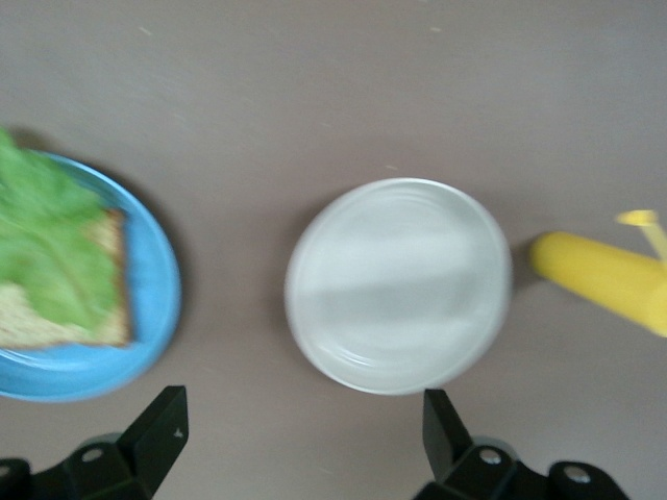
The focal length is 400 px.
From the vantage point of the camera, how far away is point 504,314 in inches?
15.07

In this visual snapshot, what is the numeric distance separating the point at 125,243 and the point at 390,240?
21.4cm

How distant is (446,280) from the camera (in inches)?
14.29

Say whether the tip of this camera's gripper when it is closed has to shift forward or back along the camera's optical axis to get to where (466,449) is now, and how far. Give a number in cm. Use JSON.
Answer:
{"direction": "back", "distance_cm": 5.2}

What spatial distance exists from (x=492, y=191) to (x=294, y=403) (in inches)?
10.43

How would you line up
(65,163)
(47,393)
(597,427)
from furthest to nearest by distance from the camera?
1. (597,427)
2. (47,393)
3. (65,163)

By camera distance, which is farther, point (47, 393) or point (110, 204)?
point (47, 393)

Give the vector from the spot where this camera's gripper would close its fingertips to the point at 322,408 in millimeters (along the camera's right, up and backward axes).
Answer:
(-2, -89, -217)

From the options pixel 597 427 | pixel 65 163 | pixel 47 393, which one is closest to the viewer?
pixel 65 163

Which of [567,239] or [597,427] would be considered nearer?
[567,239]

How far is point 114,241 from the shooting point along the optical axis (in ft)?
0.99

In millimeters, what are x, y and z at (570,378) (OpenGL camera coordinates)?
(239, -130, -408)

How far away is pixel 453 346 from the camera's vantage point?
1.230 ft

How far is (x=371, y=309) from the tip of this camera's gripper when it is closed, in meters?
0.20

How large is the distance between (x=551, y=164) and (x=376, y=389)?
256 mm

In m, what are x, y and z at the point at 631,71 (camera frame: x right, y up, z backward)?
(0.257, 0.157, -0.348)

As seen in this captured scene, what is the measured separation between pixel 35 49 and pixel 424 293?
1.172 ft

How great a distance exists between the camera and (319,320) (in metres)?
0.34

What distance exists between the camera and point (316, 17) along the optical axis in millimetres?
309

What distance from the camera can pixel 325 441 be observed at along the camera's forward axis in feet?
1.28

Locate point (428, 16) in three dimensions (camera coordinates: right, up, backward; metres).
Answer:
(0.074, 0.188, -0.319)

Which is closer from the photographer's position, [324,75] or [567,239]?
[324,75]

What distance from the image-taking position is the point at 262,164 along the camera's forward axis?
1.073ft

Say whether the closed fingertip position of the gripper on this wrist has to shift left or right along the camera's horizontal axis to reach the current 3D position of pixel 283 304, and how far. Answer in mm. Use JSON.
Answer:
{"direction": "left", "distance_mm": 35}

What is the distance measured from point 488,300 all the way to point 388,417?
0.15 metres

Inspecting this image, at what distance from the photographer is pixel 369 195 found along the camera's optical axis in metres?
0.33

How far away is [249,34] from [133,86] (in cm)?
9.6
